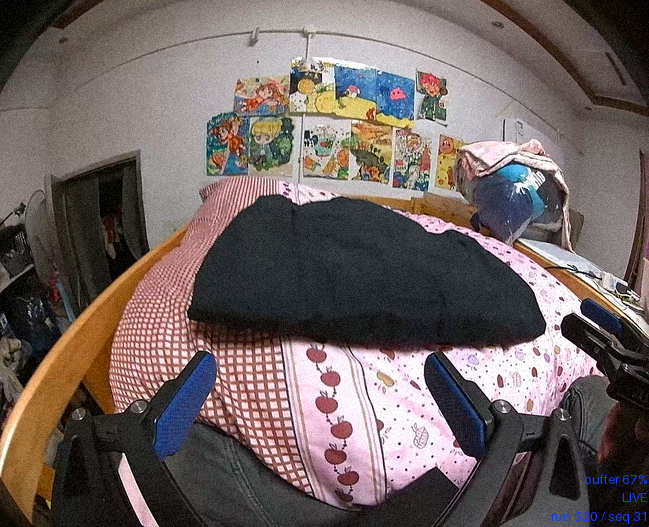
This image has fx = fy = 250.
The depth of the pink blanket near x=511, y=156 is 62.2 centimeters.
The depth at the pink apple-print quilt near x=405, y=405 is 20.2 centimeters.
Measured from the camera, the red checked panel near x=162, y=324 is 23.5 centimeters away.
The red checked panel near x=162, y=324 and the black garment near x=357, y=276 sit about 21.8 centimeters from each other.
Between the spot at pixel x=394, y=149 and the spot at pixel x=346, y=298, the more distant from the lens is the spot at pixel x=394, y=149.
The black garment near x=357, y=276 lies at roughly 24.0 centimeters from the camera.
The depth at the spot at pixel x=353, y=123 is 117.6 centimeters.
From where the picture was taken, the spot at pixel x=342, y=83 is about 105.6 centimeters away.
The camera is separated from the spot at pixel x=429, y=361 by 10.3 centimeters.
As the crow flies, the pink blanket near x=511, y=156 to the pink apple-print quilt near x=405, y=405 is 93.4 centimeters.
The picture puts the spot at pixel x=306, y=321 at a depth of 21.8 centimeters.
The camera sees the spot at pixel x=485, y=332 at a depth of 28.0 centimeters.
